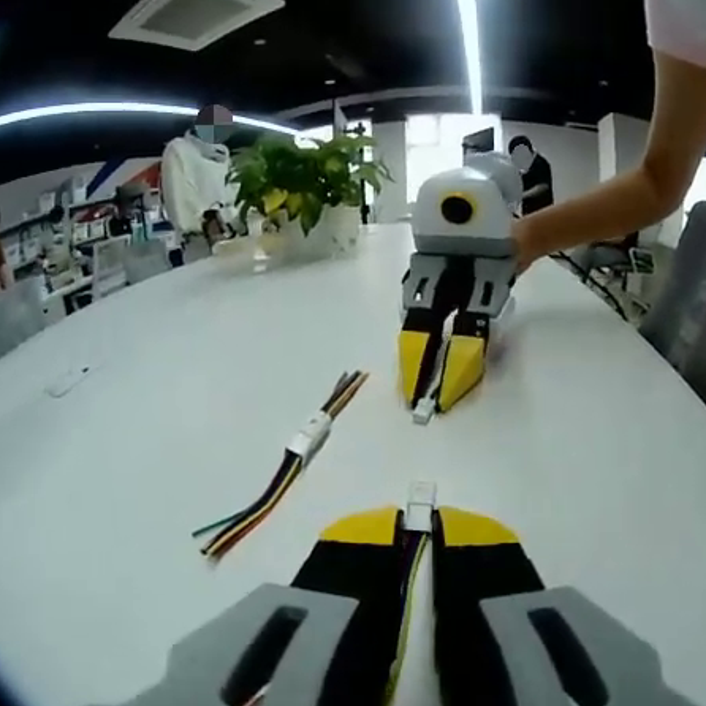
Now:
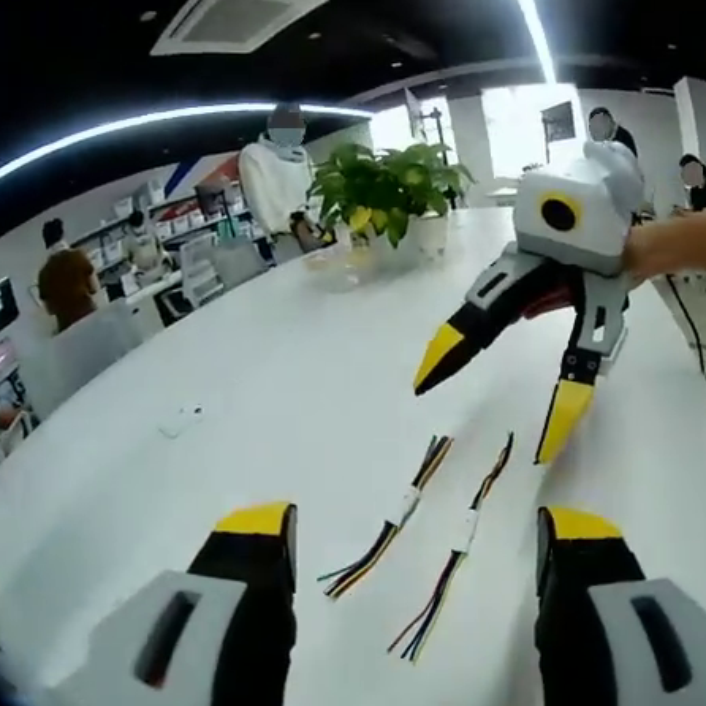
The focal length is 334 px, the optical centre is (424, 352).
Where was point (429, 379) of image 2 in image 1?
moved
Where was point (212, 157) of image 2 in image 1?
[138, 160]
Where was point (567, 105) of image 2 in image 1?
[489, 131]
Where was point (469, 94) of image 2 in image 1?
[394, 119]
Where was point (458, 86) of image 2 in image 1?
[385, 110]
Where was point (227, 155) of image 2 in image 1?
[151, 160]
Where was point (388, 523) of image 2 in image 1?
[290, 452]
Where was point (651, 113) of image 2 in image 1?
[571, 144]
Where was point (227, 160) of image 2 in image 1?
[150, 165]
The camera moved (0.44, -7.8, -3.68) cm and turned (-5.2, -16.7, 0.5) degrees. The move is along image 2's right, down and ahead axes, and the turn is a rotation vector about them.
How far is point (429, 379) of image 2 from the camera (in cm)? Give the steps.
Same point in image 1: it moved, so can't triangulate
Depth ≈ 21.2 cm
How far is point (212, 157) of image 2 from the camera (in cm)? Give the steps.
Same point in image 1: (138, 160)
Lens distortion: too large to triangulate
Depth ≈ 408.8 cm
